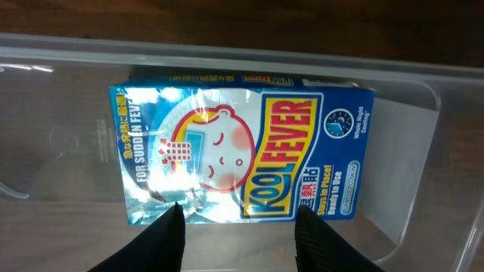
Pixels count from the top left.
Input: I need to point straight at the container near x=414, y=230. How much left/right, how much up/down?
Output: right by 18 centimetres, down by 12 centimetres
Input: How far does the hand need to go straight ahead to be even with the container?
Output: around 11 centimetres
